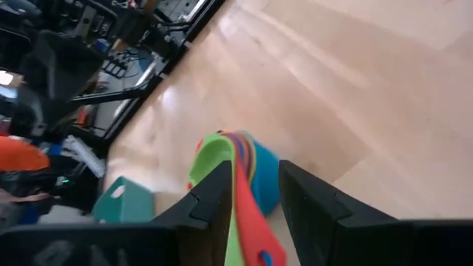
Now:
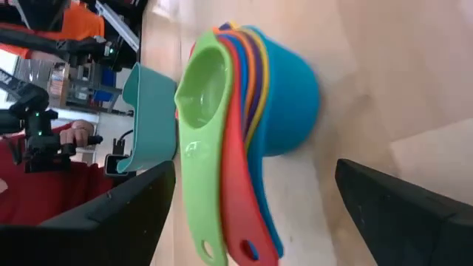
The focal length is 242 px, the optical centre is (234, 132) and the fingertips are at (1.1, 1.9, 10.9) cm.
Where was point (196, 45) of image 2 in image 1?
[203, 141]
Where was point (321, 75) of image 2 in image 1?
[281, 158]
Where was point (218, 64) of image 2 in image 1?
[219, 151]
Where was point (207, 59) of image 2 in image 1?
[212, 148]
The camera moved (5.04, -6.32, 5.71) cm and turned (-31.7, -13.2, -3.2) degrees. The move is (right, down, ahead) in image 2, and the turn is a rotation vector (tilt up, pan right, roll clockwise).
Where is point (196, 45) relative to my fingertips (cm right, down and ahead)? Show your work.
Same point in image 1: (203, 141)
Lens distortion: small
With the camera's turn undone = (203, 141) rotated by (31.7, 13.2, 3.2) degrees = (264, -6)
Disparity in x = 264 - 196 = 68 px
Pixels from centre = 264 - 234 = 30 px
Depth = (focal length × move right - pixels from centre × move ahead) / disparity = (242 × 5.04 - 30 × 5.71) / 68 = (1219.68 - 171.3) / 68 = 1048.38 / 68 = 15.4 cm
Right of the camera = (x - centre x) × depth / focal length = (196 - 234) × 15.4 / 242 = -2.4 cm
Down from the camera = (y - centre y) × depth / focal length = (45 - 132) × 15.4 / 242 = -5.5 cm
From the fingertips = (right, down, depth) - fingertips = (-2.4, -5.5, 15.4) - (1.1, 1.9, 10.9) = (-3.5, -7.4, 4.5) cm
Between the fingers? no
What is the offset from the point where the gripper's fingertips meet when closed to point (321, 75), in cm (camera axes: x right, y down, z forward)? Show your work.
Same point in image 1: (281, 158)
Lens distortion: small
With the camera's turn undone = (281, 158) rotated by (31.7, 13.2, 3.2) degrees = (355, 17)
Disparity in y = 17 - 75 = -58 px
Pixels from centre = 17 - 132 = -115 px
Depth = (focal length × move down - pixels from centre × move ahead) / disparity = (242 × (-6.32) - (-115) × 5.71) / (-58) = (-1529.44 - (-656.65)) / (-58) = -872.79 / (-58) = 15.0 cm
Right of the camera = (x - centre x) × depth / focal length = (321 - 234) × 15.0 / 242 = 5.4 cm
Down from the camera = (y - centre y) × depth / focal length = (75 - 132) × 15.0 / 242 = -3.5 cm
From the fingertips = (right, down, depth) - fingertips = (5.4, -3.5, 15.0) - (1.1, 1.9, 10.9) = (4.3, -5.4, 4.1) cm
Between the fingers? no
